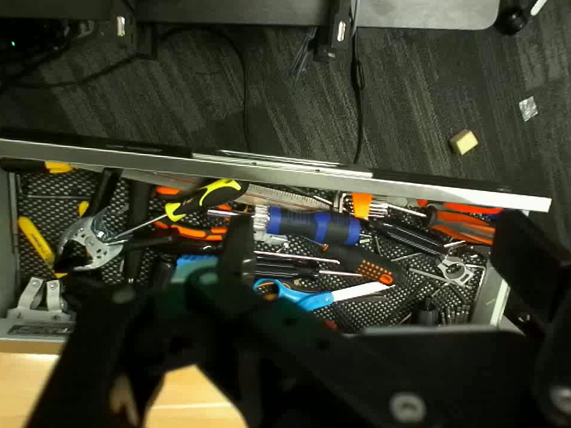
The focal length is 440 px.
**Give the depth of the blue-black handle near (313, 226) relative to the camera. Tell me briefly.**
52.5 cm.

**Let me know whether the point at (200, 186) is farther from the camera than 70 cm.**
No.

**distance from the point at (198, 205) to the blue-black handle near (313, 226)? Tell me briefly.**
Just about 13.6 cm.

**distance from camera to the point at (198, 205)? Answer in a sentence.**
The point at (198, 205) sits about 49.0 cm away.

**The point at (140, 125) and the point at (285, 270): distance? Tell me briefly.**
Around 84.7 cm, point to point.

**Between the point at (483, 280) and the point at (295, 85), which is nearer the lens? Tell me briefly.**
Closer: the point at (483, 280)

